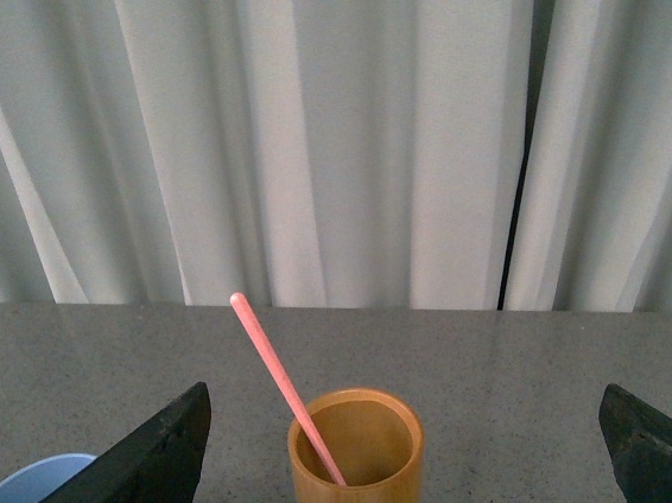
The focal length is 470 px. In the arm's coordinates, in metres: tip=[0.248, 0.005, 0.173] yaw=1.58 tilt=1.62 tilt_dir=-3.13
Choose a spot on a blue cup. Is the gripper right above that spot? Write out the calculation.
Blue cup: pixel (20, 491)
Spot straight below the gripper: below the image
Gap right in the image ≈ -0.213 m
Gap up in the image ≈ 0.113 m
Image right, in the arm's axes = (cos(yaw), sin(yaw)) = (cos(1.58), sin(1.58)) = (-0.009, 1.000)
Image up, in the arm's axes = (-sin(yaw), cos(yaw)) = (-1.000, -0.009)
Move = gap right × image right + gap up × image up = -0.213 × (-0.009, 1.000) + 0.113 × (-1.000, -0.009) = (-0.111, -0.214) m
Goal = tip + move = (0.248, 0.005) + (-0.111, -0.214) = (0.137, -0.209) m
Distance to move = √((-0.111)² + (-0.214)²) = 0.241 m
Lined up (within 0.02 m)? 0.241 ≥ 0.02, so no
